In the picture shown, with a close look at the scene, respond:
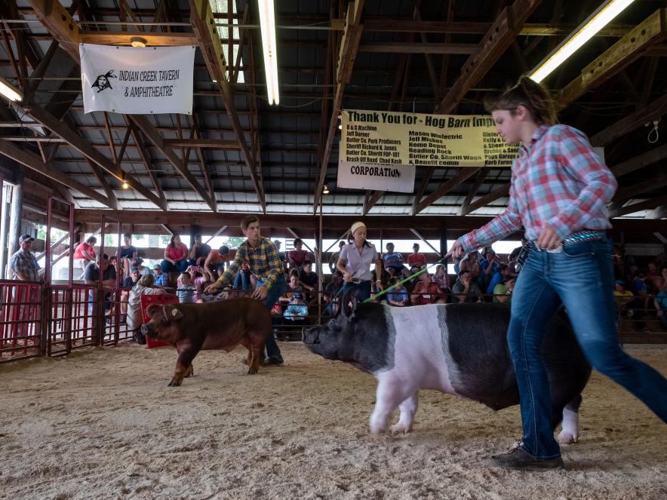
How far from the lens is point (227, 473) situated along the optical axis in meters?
2.17

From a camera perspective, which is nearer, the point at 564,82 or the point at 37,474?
the point at 37,474

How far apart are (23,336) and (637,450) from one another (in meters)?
6.44

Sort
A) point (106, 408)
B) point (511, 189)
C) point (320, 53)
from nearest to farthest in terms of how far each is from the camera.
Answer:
point (511, 189) < point (106, 408) < point (320, 53)

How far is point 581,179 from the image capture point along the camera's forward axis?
6.51 feet

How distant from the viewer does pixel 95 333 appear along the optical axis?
8.27 m

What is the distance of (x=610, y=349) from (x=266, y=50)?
550 centimetres

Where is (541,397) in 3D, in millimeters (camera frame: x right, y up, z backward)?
(867, -613, -2136)

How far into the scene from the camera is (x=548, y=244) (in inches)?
75.2

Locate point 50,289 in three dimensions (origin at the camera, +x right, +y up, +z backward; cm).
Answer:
(-368, -52, -681)

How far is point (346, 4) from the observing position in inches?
317

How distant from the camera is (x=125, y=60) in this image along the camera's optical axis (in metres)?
6.21

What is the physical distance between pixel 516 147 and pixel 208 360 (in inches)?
208

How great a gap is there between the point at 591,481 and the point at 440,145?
633cm

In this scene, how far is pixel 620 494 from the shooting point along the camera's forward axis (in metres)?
1.91

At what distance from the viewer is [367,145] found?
7.74m

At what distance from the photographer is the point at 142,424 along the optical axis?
121 inches

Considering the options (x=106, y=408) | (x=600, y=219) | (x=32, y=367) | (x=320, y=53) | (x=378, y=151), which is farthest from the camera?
(x=320, y=53)

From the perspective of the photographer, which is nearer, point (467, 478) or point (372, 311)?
point (467, 478)

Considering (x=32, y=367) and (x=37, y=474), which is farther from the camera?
(x=32, y=367)

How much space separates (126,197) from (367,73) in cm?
986

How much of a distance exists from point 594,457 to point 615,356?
75 cm

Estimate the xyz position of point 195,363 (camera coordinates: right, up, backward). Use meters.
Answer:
(-1.65, -1.36, -6.21)
